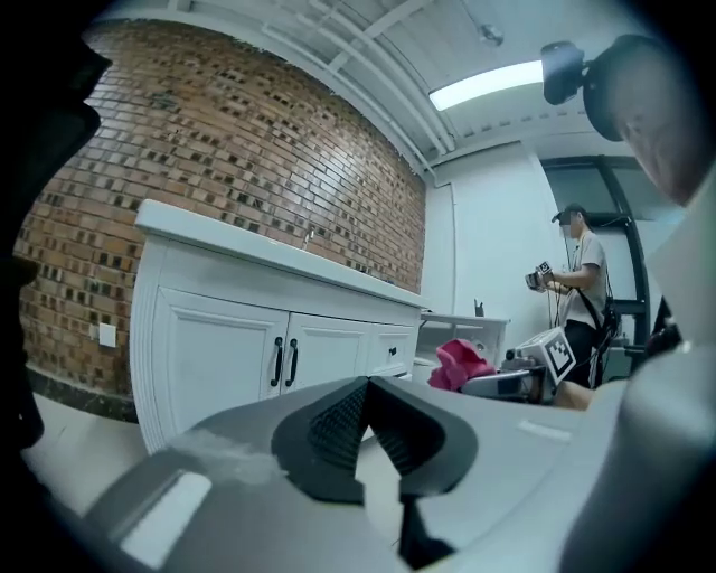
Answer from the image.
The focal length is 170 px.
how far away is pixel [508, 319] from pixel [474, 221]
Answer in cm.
Roughly 127.0 cm.
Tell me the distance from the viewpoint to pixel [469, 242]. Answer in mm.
Maybe 1539 mm.
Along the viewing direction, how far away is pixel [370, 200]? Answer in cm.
It's 126.9 cm away.
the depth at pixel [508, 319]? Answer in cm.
Depth: 72.3 cm.
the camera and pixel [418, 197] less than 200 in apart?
Yep.
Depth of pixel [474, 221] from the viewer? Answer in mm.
I'd estimate 1531 mm.
